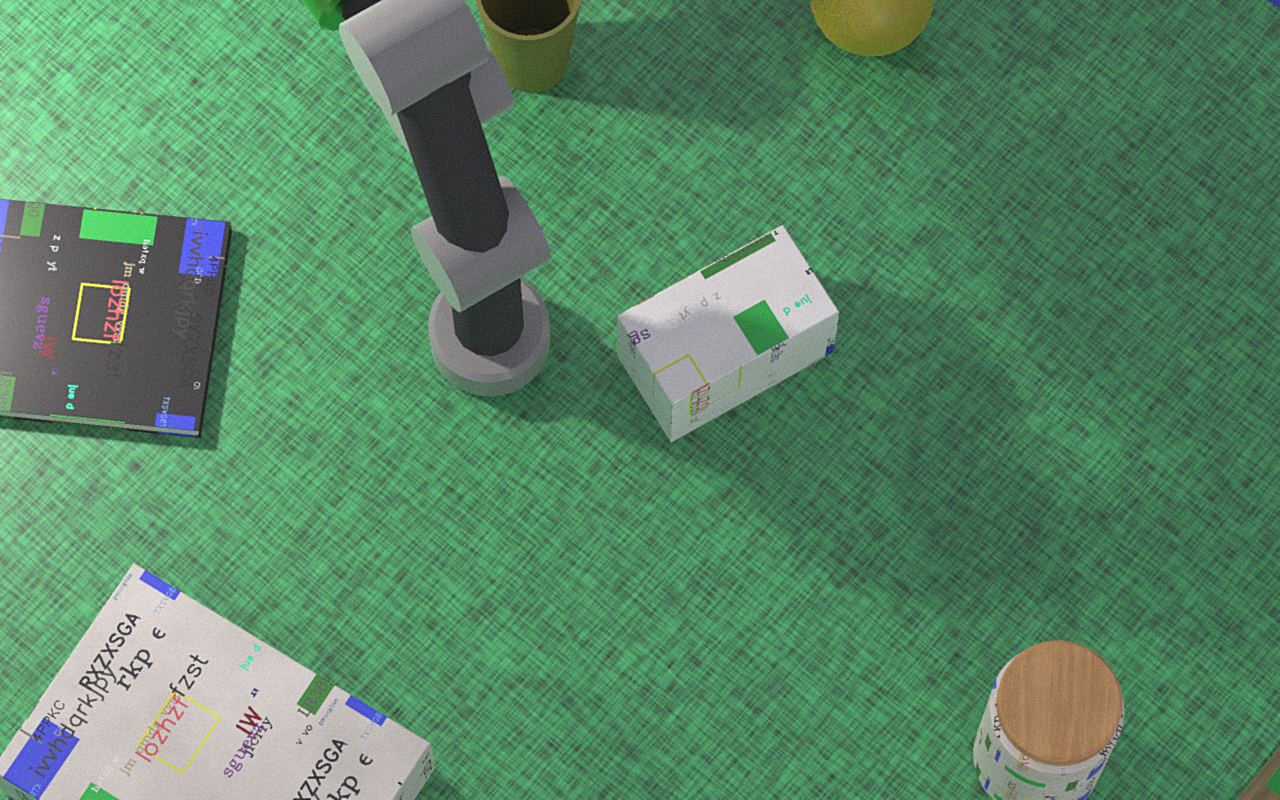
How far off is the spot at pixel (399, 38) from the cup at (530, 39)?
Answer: 0.30 metres
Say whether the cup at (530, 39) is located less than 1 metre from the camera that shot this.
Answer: No
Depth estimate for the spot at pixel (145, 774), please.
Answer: 2.33 metres
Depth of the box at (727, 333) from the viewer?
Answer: 2.41 metres
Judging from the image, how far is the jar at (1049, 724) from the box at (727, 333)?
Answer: 0.33 metres
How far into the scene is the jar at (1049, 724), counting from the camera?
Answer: 2.26 metres
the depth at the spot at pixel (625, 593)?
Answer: 2.43 metres
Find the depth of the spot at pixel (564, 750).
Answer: 2.40 metres
